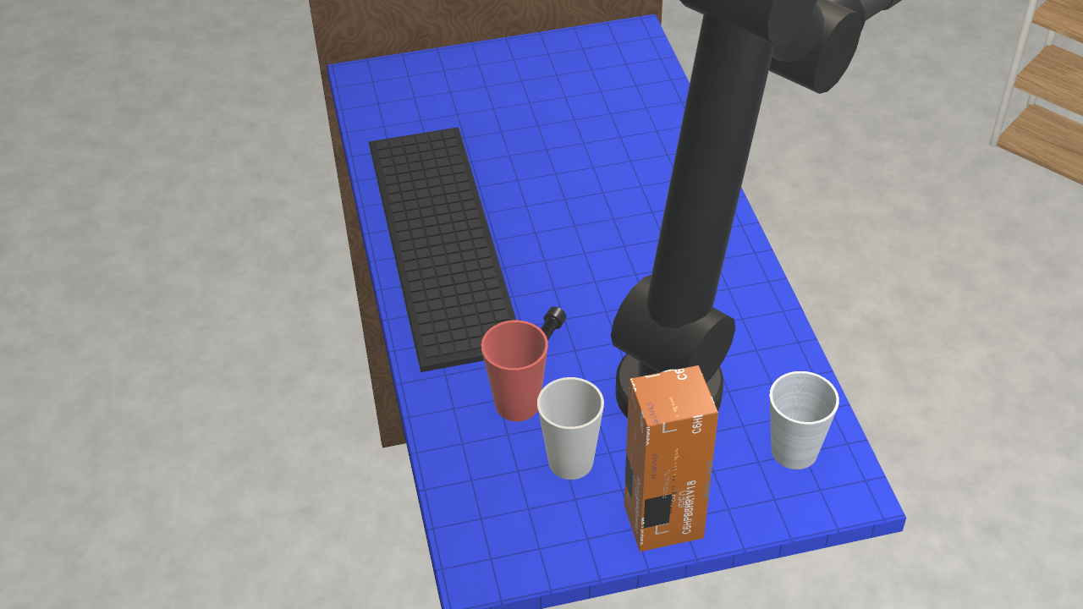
The cup @ (x=570, y=411) — depth?
5.2ft
How far does the camera sit from the point at (x=579, y=154)?
6.5ft
Using depth, how far is the point at (x=536, y=166) from the box @ (x=668, y=457)?
2.2ft
Estimate the camera's range to the box @ (x=668, y=457).
4.7ft
Can you tell how far the point at (x=423, y=407) is from the camera?
5.5ft
Based on this photo, what's the distance between the point at (x=234, y=262) and the cup @ (x=570, y=411)?
5.8ft
